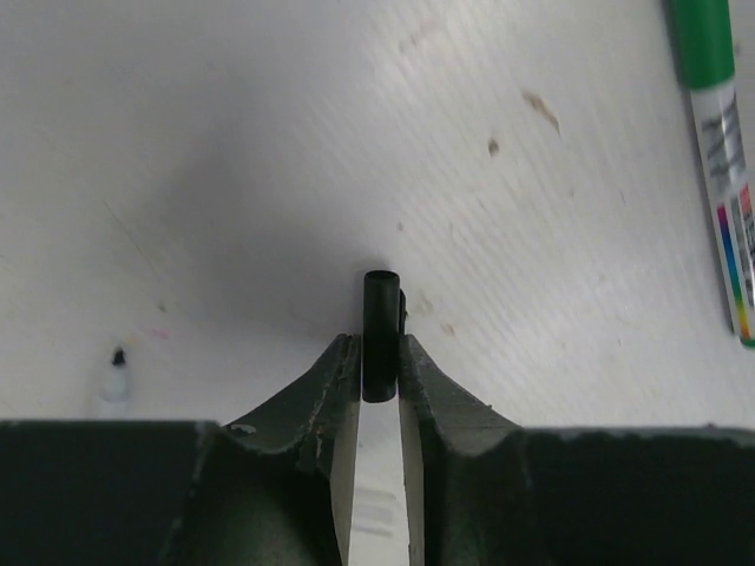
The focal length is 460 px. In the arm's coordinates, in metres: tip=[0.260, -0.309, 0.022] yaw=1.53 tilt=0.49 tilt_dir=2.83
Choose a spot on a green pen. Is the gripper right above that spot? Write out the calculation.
Green pen: pixel (701, 20)
Spot straight below the gripper: (378, 343)
Offset right in the image ≈ 0.080 m
Offset up in the image ≈ 0.092 m
Image right, in the arm's axes = (cos(yaw), sin(yaw)) = (cos(1.53), sin(1.53)) = (0.041, 0.999)
Image up, in the arm's axes = (-sin(yaw), cos(yaw)) = (-0.999, 0.041)
Move = offset right × image right + offset up × image up = 0.080 × (0.041, 0.999) + 0.092 × (-0.999, 0.041) = (-0.089, 0.084) m
Target = tip + move = (0.260, -0.309) + (-0.089, 0.084) = (0.171, -0.225) m
Distance to move = √((-0.089)² + 0.084²) = 0.122 m
Lined up (within 0.02 m)? 0.122 ≥ 0.02, so no
